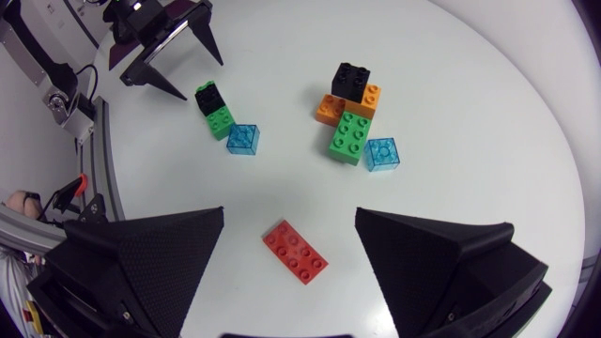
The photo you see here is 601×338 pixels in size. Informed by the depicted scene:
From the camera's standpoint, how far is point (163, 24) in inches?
7.69

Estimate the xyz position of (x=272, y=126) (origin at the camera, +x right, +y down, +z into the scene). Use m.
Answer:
(-0.025, -0.040, 0.265)

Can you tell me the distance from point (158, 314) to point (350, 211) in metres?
0.197

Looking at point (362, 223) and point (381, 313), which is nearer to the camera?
point (362, 223)

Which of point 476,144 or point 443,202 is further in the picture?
point 476,144

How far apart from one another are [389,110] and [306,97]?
0.368ft

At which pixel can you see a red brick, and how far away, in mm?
(296, 251), 193 mm

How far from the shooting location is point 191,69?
34.1 cm

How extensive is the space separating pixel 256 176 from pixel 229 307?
0.506 ft

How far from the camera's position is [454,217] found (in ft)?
0.628

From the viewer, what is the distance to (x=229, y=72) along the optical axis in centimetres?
31.8

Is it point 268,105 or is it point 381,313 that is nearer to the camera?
point 381,313

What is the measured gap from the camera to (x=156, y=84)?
22.9 centimetres

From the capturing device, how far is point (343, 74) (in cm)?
18.9

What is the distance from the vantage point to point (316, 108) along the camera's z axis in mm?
269

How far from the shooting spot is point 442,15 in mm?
367

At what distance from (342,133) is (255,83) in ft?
0.536

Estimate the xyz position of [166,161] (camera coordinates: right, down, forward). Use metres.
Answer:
(-0.176, 0.005, 0.263)
